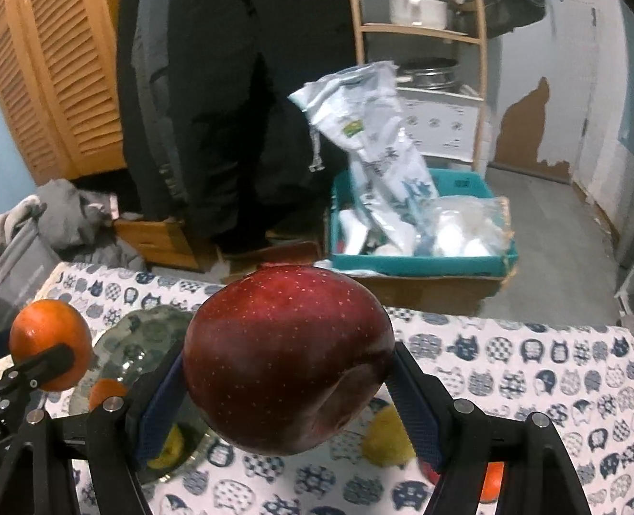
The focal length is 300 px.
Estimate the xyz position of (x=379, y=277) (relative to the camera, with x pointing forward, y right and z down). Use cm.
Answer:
(49.3, 10.7, 3.3)

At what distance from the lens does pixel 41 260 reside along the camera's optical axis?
0.471 m

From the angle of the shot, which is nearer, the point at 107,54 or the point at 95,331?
the point at 95,331

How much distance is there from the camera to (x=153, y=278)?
17.19 inches

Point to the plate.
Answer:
[142, 337]

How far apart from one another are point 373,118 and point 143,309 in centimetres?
51.8

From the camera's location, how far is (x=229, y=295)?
0.094 meters

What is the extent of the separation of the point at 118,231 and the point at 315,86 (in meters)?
0.868

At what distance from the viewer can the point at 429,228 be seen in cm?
50.4

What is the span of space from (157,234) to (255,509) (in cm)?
85.0

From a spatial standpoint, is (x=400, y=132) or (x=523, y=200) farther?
(x=523, y=200)

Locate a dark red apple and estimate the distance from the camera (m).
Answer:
(286, 361), 0.079 m

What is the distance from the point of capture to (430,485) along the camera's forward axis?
225mm

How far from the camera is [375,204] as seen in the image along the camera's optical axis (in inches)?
20.69

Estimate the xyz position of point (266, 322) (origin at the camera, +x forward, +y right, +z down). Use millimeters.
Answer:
(83, -14, 19)

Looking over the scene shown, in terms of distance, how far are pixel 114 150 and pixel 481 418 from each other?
89.6cm

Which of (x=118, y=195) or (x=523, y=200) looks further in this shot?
(x=523, y=200)

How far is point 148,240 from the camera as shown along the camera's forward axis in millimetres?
876

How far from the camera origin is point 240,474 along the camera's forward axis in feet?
0.752
